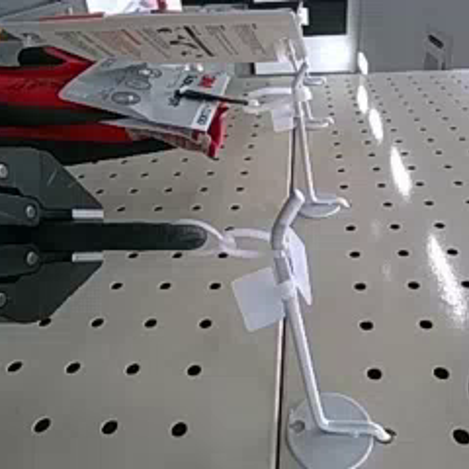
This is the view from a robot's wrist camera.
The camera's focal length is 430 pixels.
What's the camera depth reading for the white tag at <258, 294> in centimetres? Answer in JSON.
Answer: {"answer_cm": 13}
